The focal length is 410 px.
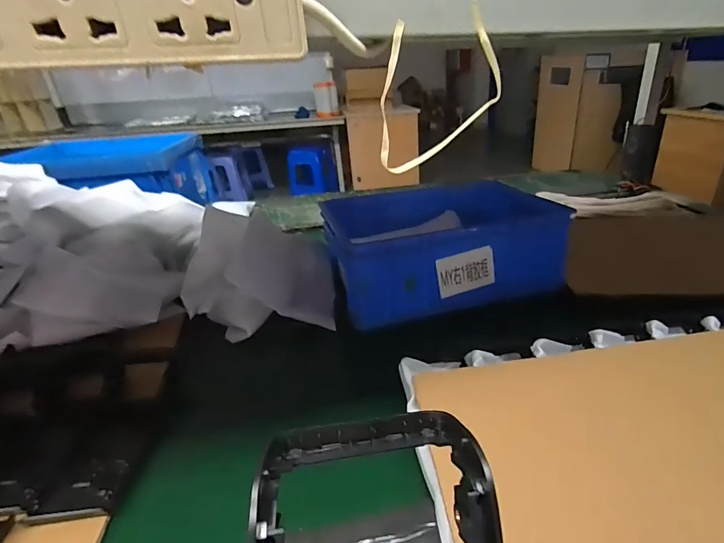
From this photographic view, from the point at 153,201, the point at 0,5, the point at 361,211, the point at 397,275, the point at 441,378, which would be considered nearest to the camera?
the point at 0,5

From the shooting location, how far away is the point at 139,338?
2.310 feet

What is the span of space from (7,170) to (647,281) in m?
1.419

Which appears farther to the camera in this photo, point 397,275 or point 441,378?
point 397,275

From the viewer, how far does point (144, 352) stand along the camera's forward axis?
0.669 meters

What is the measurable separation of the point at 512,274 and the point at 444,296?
124 millimetres

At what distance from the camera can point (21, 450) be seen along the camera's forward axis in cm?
52.8

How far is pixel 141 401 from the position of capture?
58.9 cm

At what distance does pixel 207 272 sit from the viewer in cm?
71.1

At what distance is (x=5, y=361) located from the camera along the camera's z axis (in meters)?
0.652

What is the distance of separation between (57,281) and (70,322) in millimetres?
96

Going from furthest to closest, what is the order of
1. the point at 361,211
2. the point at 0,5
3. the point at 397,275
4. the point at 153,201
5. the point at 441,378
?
the point at 153,201 > the point at 361,211 > the point at 397,275 > the point at 441,378 > the point at 0,5

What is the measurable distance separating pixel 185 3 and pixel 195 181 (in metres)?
2.041

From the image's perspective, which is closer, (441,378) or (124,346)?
(441,378)

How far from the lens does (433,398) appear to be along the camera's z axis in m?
0.486

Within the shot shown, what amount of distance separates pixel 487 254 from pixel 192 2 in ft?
1.880

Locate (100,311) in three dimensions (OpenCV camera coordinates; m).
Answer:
(-0.399, 0.062, 0.697)

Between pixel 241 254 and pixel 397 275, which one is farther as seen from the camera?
pixel 241 254

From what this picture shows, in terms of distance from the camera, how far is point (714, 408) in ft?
1.165

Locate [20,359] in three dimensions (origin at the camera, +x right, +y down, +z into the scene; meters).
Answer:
(-0.481, 0.125, 0.654)

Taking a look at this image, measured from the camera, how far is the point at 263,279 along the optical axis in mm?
708

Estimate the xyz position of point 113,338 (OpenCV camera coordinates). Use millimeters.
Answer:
(-390, 107, 713)

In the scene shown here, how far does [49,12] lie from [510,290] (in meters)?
0.651
